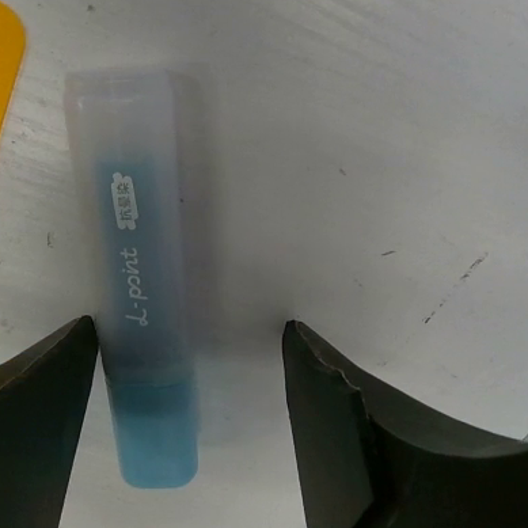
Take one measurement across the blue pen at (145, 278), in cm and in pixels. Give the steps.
True span ≈ 2.2 cm
Edge pixels: (97, 282), (182, 276)
Span in pixels = √((182 − 97)² + (282 − 276)²) = 85 px
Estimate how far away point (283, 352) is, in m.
0.156
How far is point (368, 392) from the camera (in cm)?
9.3
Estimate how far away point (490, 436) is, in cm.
7.2
